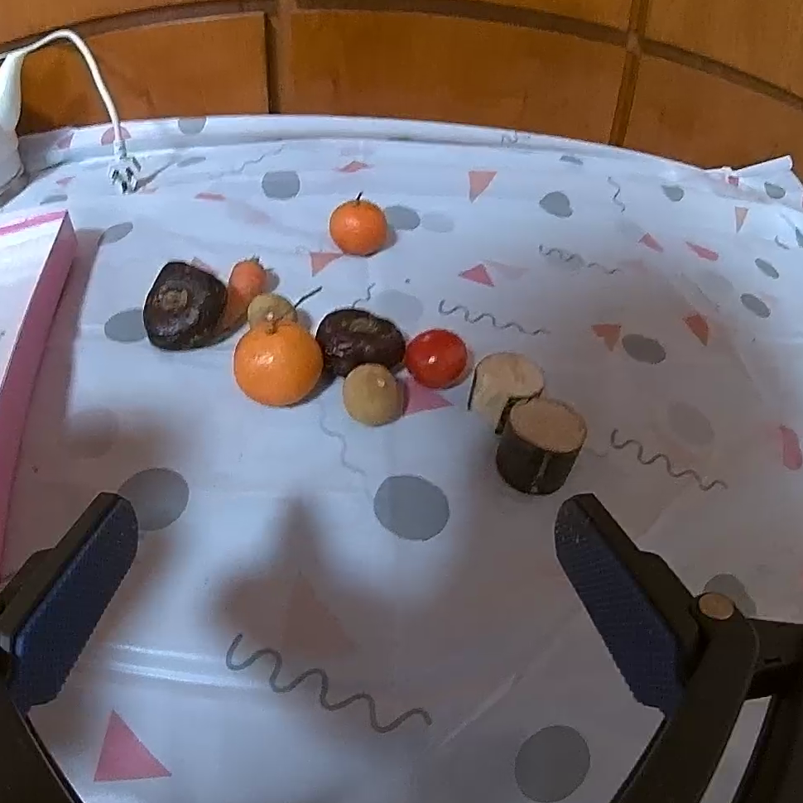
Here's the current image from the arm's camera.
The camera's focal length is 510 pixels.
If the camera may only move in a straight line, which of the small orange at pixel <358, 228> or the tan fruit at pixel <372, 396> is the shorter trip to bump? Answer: The tan fruit.
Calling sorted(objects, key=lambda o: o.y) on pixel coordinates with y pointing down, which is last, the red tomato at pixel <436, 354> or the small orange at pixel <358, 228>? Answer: The red tomato.
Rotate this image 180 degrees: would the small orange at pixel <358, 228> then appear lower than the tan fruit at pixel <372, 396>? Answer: Yes.
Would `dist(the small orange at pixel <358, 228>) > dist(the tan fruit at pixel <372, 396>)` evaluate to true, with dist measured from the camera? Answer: Yes.
